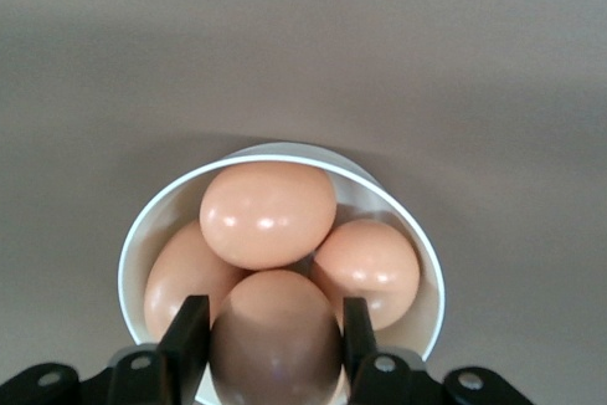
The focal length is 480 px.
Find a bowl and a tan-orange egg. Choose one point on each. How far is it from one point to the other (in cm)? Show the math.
Bowl: at (363, 199), depth ≈ 19.3 cm
Tan-orange egg: at (365, 259), depth ≈ 17.3 cm
Offset in the image plane ≈ 2.0 cm
Depth offset = 19.3 - 17.3 = 2.0 cm
Straight-line distance = √(offset in the image plane² + depth offset²) = √(2.0² + 2.0²) = 2.8 cm
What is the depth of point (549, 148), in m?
0.194
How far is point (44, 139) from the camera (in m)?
0.207
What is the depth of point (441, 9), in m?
0.178
